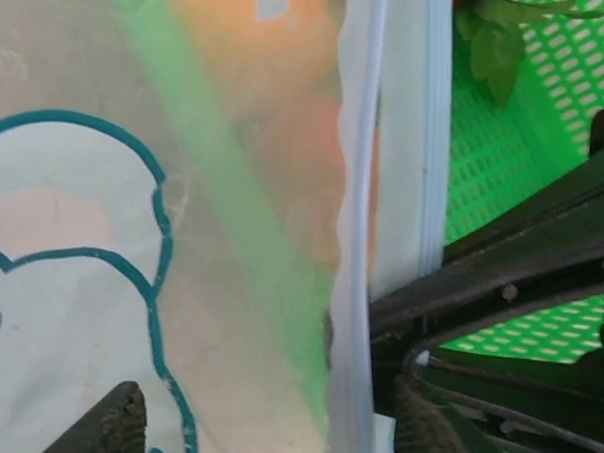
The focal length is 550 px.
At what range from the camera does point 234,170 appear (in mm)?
252

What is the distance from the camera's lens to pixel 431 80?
10.2 cm

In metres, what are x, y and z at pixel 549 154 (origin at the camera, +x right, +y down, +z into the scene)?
(0.145, -0.043, 0.332)

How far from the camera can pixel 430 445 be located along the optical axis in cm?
7.7

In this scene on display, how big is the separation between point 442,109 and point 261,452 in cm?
18.2

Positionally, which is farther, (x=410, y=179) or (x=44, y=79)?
(x=44, y=79)

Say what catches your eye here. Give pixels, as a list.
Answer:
- zipper (361, 162)

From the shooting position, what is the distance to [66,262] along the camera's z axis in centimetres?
22.3

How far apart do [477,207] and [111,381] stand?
20.6cm

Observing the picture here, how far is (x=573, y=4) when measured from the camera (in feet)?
0.973

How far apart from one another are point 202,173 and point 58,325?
8.9cm

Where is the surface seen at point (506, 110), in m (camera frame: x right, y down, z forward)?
(0.117, -0.067, 0.325)

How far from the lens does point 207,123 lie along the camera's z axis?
9.89 inches

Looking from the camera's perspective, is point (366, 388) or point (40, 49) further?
point (40, 49)

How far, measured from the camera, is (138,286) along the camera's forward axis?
23.2cm

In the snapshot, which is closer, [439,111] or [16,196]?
[439,111]

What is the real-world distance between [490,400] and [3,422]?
0.611 feet

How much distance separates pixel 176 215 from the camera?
242 mm
